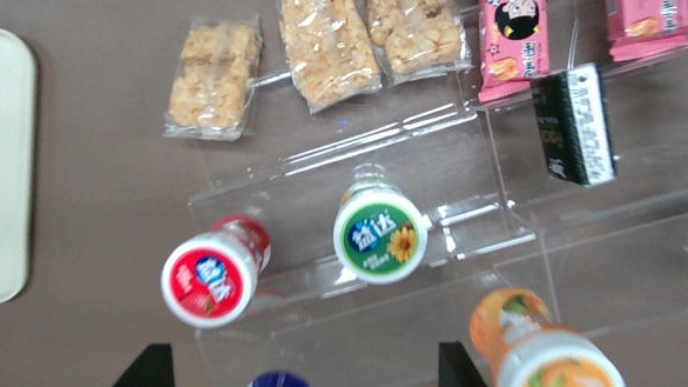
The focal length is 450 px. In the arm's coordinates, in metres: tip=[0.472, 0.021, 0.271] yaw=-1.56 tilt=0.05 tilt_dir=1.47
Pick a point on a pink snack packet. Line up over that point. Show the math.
Pink snack packet: at (514, 46)
Where the gripper would land: (333, 257)
Error right in the image ≈ 0.135 m
Error up in the image ≈ 0.138 m
Image right, in the arm's axes = (cos(yaw), sin(yaw)) = (cos(-1.56), sin(-1.56)) = (0.011, -1.000)
Image up, in the arm's axes = (-sin(yaw), cos(yaw)) = (1.000, 0.011)
Move = error right × image right + error up × image up = 0.135 × (0.011, -1.000) + 0.138 × (1.000, 0.011) = (0.139, -0.133) m
Target = tip + move = (0.472, 0.021) + (0.139, -0.133) = (0.611, -0.112) m
Length of the move = √(0.139² + (-0.133)²) = 0.192 m
Lined up already (within 0.02 m)? 0.192 ≥ 0.02, so no
